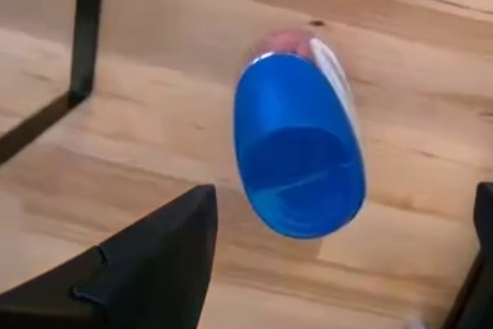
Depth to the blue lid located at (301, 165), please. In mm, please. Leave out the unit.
152
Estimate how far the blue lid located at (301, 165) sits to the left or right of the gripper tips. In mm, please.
left: 13
